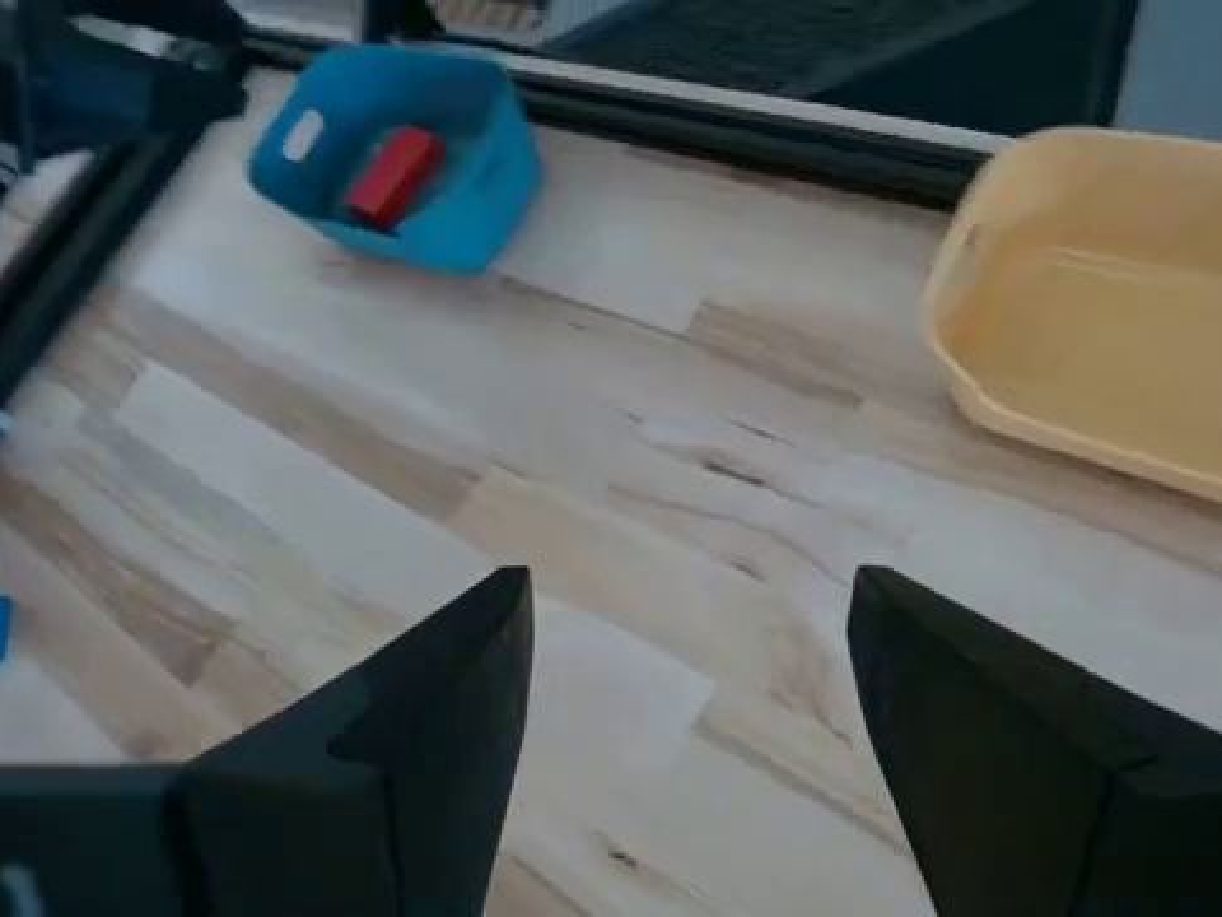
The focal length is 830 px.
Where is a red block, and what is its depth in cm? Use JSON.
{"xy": [388, 174], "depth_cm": 48.6}
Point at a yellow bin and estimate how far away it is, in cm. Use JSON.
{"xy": [1182, 304], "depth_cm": 30.5}
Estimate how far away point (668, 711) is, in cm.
32.0
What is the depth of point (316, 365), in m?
0.471
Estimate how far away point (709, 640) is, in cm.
32.5
